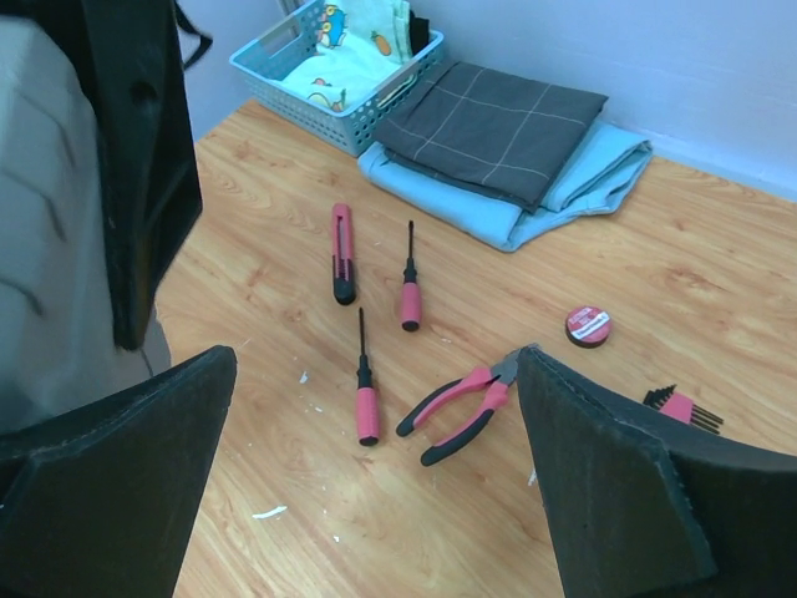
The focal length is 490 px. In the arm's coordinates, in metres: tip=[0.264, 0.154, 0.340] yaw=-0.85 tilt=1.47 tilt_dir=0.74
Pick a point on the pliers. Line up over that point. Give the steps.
Pliers: pixel (496, 379)
Where the gripper would land: (458, 532)
Gap right in the image ≈ 0.047 m
Gap up in the image ≈ 0.133 m
Image right, in the arm's axes = (cos(yaw), sin(yaw)) = (cos(-0.85), sin(-0.85)) = (0.660, -0.751)
Image up, in the arm's axes = (-sin(yaw), cos(yaw)) = (0.751, 0.660)
Move = gap right * image right + gap up * image up = 0.047 * (0.660, -0.751) + 0.133 * (0.751, 0.660) = (0.131, 0.052) m
Goal = tip + move = (0.264, 0.154) + (0.131, 0.052) = (0.395, 0.206) m
Length of the move = sqrt(0.131^2 + 0.052^2) = 0.141 m
Lined up already (within 0.02 m)? 0.141 >= 0.02, so no
